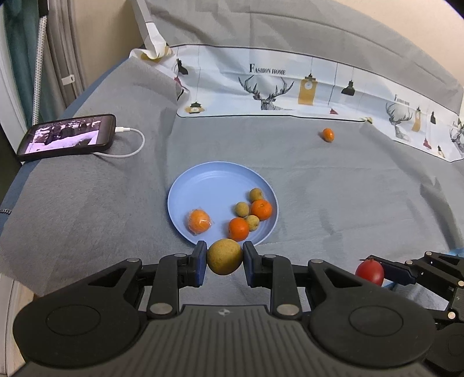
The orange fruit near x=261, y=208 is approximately 3.9 cm in width.
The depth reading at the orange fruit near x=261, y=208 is 37.7 cm.
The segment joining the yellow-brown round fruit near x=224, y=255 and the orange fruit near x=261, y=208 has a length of 26.0 cm.
